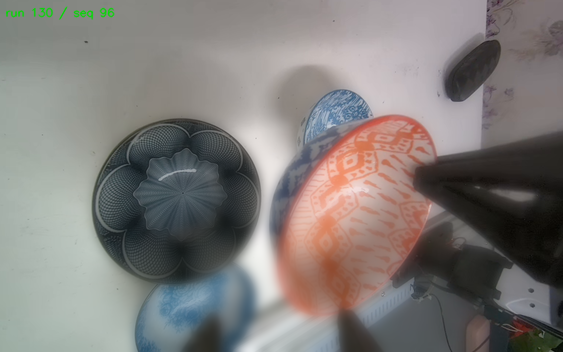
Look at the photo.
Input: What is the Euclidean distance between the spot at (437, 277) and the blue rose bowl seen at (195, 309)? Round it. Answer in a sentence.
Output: The spot at (437, 277) and the blue rose bowl seen at (195, 309) are 45 centimetres apart.
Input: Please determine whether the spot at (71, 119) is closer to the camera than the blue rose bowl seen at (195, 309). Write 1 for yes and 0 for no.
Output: 1
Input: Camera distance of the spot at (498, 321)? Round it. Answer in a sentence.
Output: Relative to the camera, the spot at (498, 321) sits at a depth of 36 centimetres.
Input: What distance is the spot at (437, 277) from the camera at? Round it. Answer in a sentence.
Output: From the look of it, the spot at (437, 277) is 47 centimetres from the camera.
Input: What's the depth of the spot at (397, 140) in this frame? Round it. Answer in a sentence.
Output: The camera sees the spot at (397, 140) at a depth of 15 centimetres.
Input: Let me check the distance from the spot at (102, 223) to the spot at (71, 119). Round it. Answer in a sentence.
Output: The real-world distance between the spot at (102, 223) and the spot at (71, 119) is approximately 13 centimetres.
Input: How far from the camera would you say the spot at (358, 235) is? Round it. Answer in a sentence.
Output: The camera sees the spot at (358, 235) at a depth of 19 centimetres.
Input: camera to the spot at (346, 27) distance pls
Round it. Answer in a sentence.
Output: From where the picture was taken, the spot at (346, 27) is about 36 centimetres away.
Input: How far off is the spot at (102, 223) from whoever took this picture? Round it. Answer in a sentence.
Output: The spot at (102, 223) has a depth from the camera of 16 centimetres.
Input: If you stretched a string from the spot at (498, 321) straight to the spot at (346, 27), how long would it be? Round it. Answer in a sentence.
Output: The Euclidean distance from the spot at (498, 321) to the spot at (346, 27) measures 47 centimetres.
